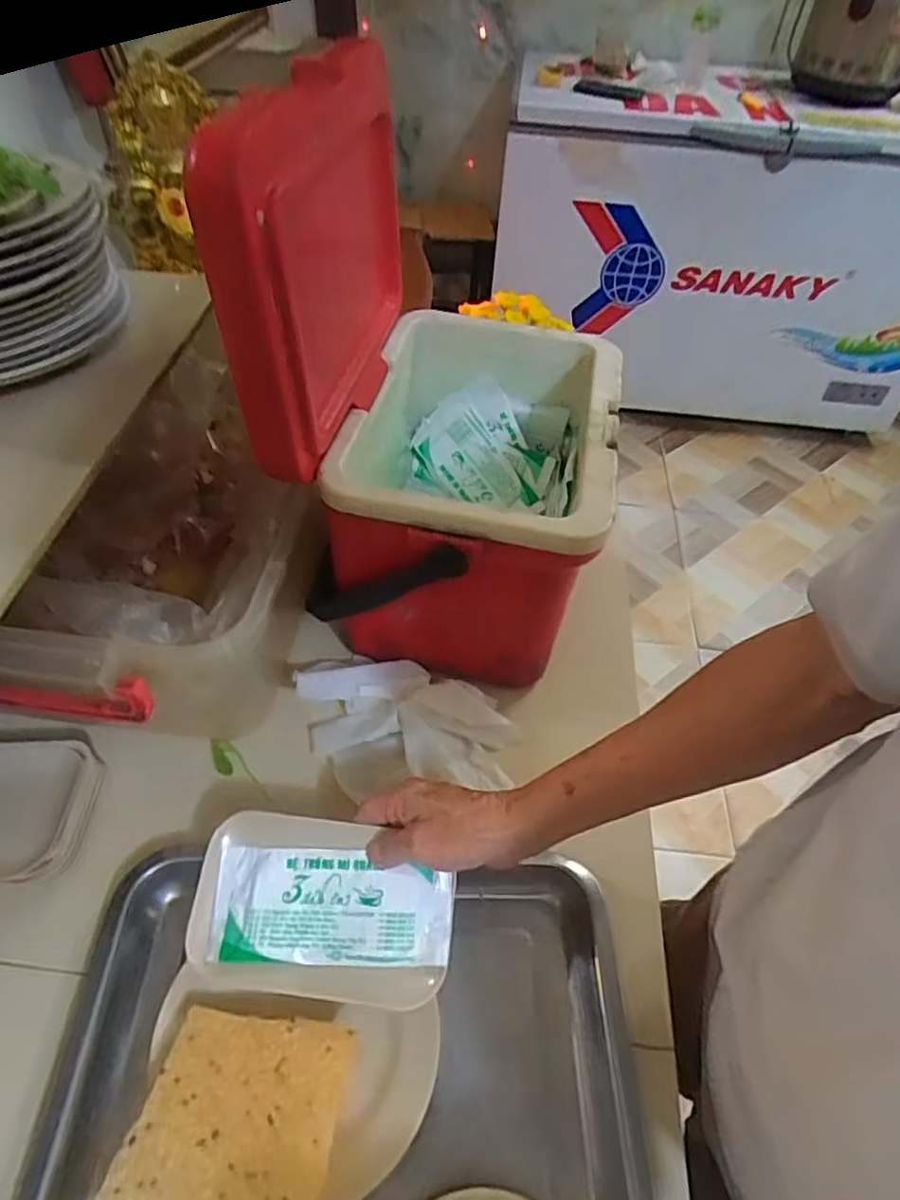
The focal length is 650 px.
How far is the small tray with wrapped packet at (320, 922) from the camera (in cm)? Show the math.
Opposite edges: (196, 896), (452, 927)
True size ≈ 16.6 cm
Size in pixels = √((452 - 196)² + (927 - 896)²) = 258 px
Distance = focal length · true size / size in pixels = 650 · 16.6 / 258 = 41.8 cm
